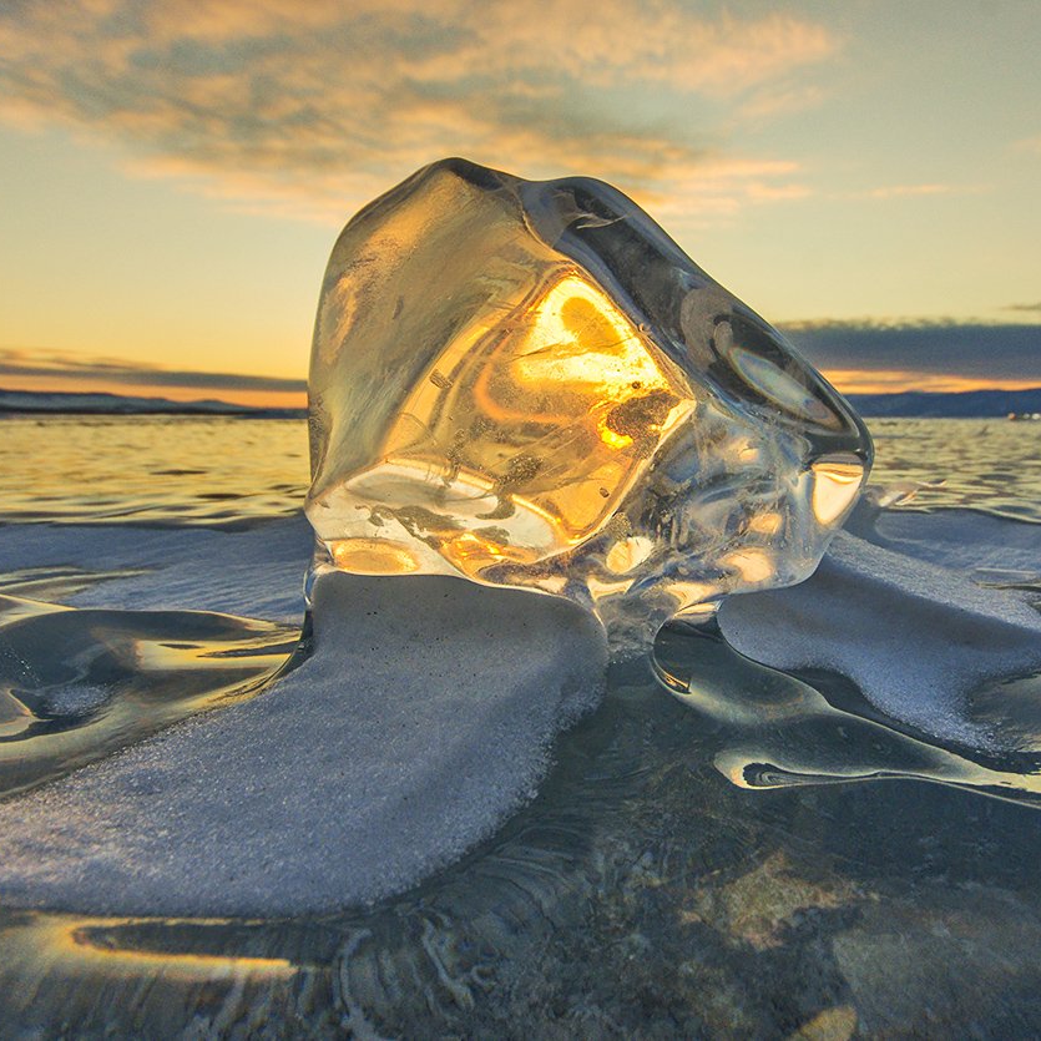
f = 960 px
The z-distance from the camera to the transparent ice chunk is 49.9 cm.
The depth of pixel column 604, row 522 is 49.9 cm.
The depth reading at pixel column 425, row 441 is 49.5 cm.
